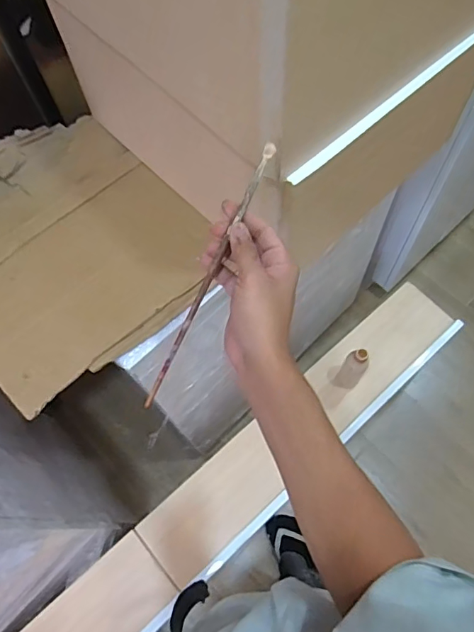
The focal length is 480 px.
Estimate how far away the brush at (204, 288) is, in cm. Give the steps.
Edge pixels: (274, 142), (149, 407)
Actual span across the line of sight ~ 28.5 cm
Apparent span = sqrt((274 - 149)**2 + (407 - 142)**2) = 293 px
Depth = focal length * actual span / apparent span = 480 * 28.5 / 293 = 46.7 cm
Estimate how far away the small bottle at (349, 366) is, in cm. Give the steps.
Edge pixels: (364, 349), (342, 387)
Actual span across the line of sight ~ 10.4 cm
Apparent span = sqrt((364 - 342)**2 + (387 - 349)**2) = 44 px
Depth = focal length * actual span / apparent span = 480 * 10.4 / 44 = 113.5 cm
